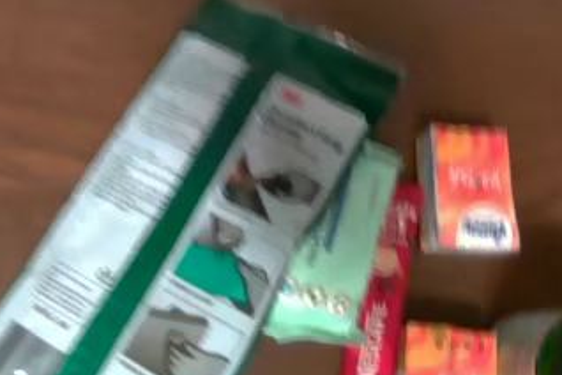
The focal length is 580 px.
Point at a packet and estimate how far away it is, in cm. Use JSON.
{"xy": [110, 347], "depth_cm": 29.3}
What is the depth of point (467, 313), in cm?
35.0
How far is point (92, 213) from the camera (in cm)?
32.4
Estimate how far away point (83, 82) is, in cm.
35.8
